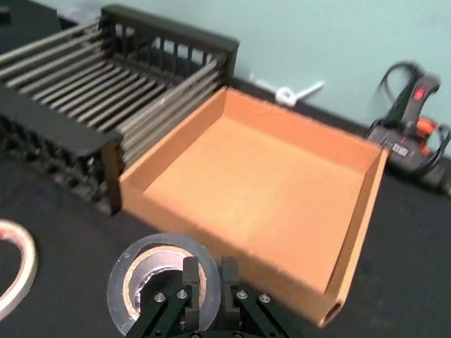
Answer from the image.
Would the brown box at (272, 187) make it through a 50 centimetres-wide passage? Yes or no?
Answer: yes
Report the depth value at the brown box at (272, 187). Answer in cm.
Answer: 34 centimetres
